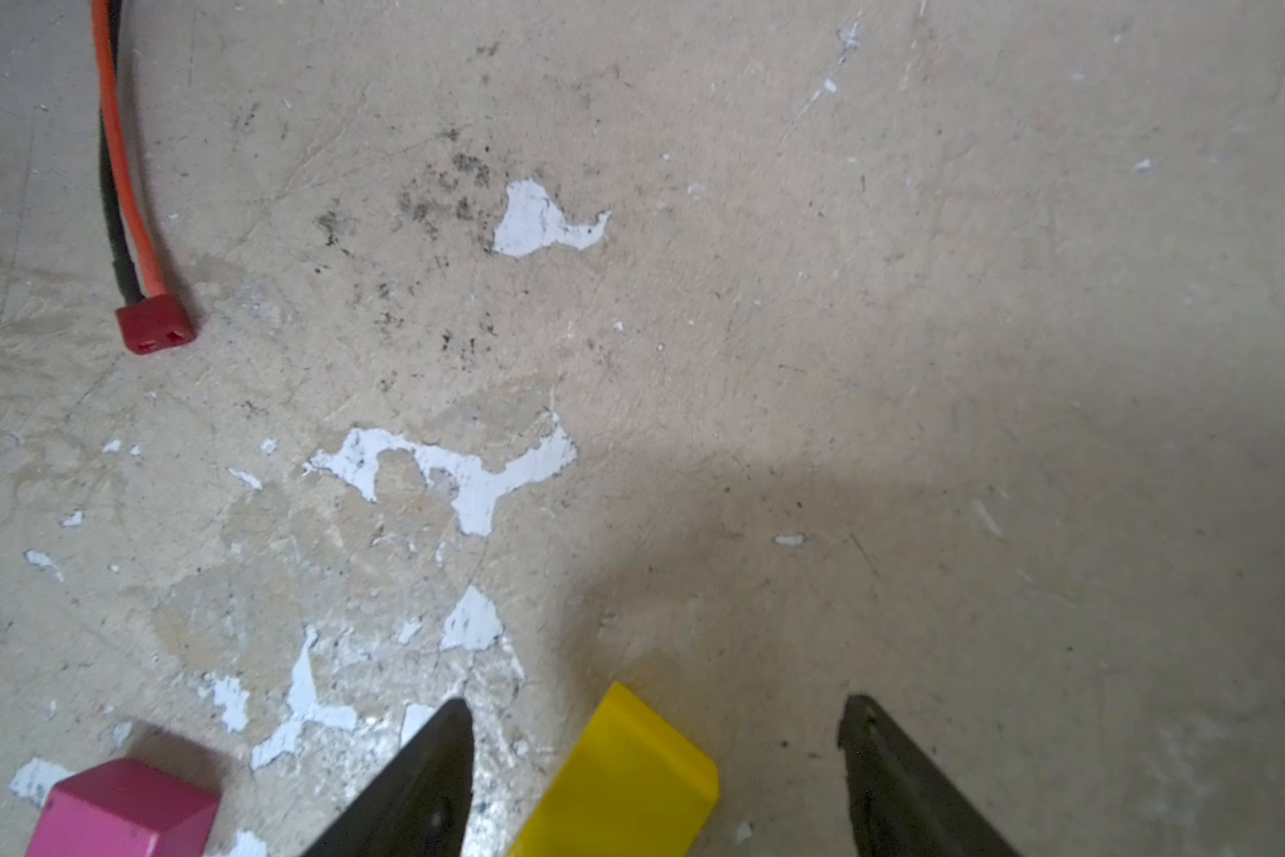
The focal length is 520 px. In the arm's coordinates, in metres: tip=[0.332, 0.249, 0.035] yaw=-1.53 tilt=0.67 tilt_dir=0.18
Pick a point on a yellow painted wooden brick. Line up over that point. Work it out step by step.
Yellow painted wooden brick: pixel (610, 792)
Going straight down, the gripper lands at: (657, 701)
Offset right in the image ≈ -0.009 m
Offset up in the image ≈ -0.014 m
Image right, in the arm's axes = (cos(yaw), sin(yaw)) = (cos(-1.53), sin(-1.53)) = (0.041, -0.999)
Image up, in the arm's axes = (-sin(yaw), cos(yaw)) = (0.999, 0.041)
Move = offset right * image right + offset up * image up = -0.009 * (0.041, -0.999) + (-0.014) * (0.999, 0.041) = (-0.014, 0.008) m
Target = tip + move = (0.332, 0.249) + (-0.014, 0.008) = (0.318, 0.257) m
Length of the move = sqrt((-0.014)^2 + 0.008^2) = 0.016 m
Lined up to begin with (within 0.02 m)? 0.016 < 0.02, so yes
